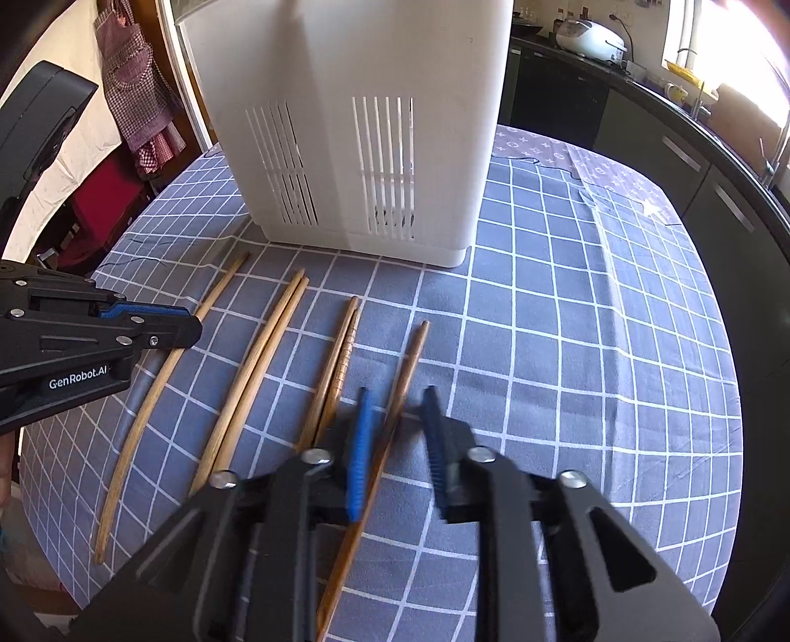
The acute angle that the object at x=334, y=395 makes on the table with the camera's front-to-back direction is 16 deg.
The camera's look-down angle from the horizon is 58 deg.
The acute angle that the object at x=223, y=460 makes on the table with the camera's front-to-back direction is 28 deg.
